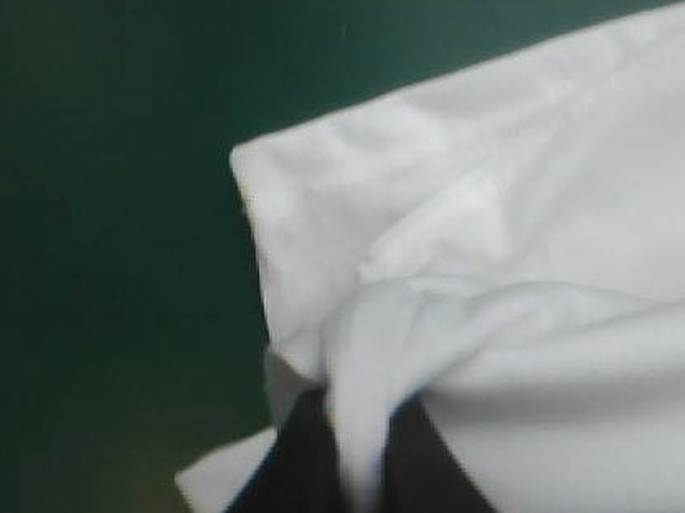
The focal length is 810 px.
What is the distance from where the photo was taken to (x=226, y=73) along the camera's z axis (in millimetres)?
256

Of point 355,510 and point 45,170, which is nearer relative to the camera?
point 355,510

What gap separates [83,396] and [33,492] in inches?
1.29

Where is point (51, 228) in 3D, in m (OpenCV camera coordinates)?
(-0.092, -0.009, 0.262)

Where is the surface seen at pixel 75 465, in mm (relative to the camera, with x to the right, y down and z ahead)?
(-82, 64, 255)

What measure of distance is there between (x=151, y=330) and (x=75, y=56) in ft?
0.304

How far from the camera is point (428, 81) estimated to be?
244mm

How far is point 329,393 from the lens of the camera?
111 mm

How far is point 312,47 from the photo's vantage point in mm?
252

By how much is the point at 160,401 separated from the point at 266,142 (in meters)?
0.085

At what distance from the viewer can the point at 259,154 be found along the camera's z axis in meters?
0.239

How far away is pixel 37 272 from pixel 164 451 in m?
0.070

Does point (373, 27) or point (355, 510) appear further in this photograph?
point (373, 27)

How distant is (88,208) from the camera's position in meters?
0.261

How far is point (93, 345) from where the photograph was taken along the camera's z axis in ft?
0.842

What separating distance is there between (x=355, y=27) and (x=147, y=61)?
0.068m

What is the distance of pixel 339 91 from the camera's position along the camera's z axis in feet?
0.817

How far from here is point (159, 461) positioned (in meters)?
0.250

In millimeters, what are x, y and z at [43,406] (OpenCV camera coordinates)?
(-93, 47, 258)

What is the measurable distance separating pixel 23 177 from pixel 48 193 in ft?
0.034
